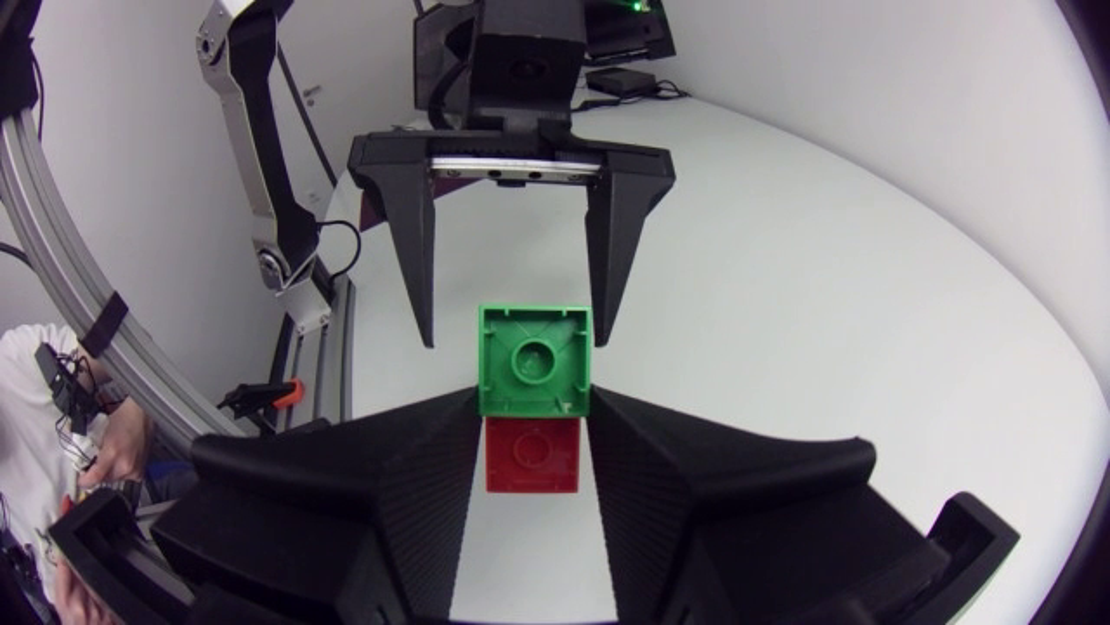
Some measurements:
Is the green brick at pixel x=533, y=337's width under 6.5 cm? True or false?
true
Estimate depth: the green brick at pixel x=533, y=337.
I'd say 10.8 cm.
